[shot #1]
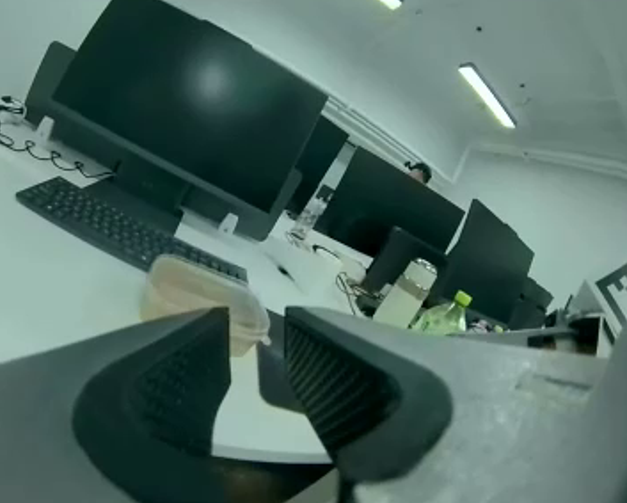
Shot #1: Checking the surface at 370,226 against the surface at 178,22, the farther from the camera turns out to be the surface at 370,226.
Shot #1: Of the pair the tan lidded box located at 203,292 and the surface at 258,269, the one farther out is the surface at 258,269.
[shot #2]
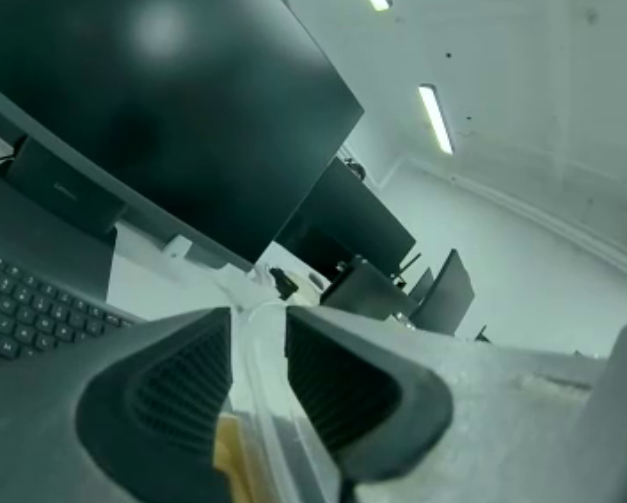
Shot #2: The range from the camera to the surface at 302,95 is 317 mm.
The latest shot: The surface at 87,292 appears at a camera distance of 244 mm.
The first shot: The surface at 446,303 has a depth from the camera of 789 mm.
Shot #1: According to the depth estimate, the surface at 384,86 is 3142 mm from the camera.
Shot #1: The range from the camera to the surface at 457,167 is 3945 mm.
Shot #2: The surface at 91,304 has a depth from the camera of 231 mm.
